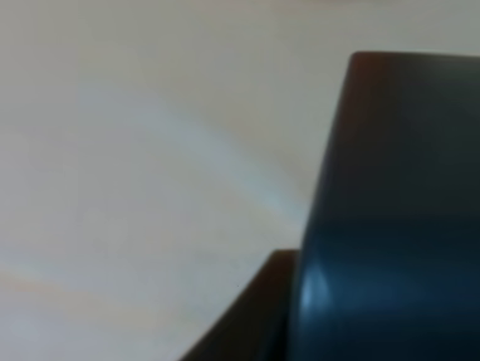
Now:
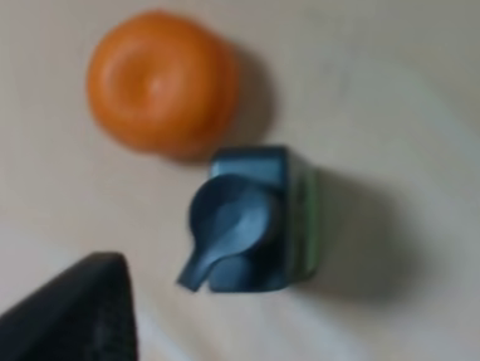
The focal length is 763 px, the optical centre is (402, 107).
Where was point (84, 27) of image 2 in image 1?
out of view
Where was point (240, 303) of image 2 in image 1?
hidden
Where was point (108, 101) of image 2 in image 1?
out of view
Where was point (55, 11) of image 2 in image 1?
out of view
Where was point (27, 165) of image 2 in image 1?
out of view
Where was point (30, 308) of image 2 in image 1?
on the gripper
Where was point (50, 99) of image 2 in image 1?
out of view
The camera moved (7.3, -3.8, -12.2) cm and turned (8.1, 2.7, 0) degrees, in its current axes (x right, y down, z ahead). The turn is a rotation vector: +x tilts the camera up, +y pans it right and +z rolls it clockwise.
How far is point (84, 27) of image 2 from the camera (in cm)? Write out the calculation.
Match in image 1: out of view, so can't triangulate
Depth by eye: about 44.4 cm
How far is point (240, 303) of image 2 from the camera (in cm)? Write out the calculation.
Match in image 1: hidden, so can't triangulate
Depth by eye: about 42.2 cm
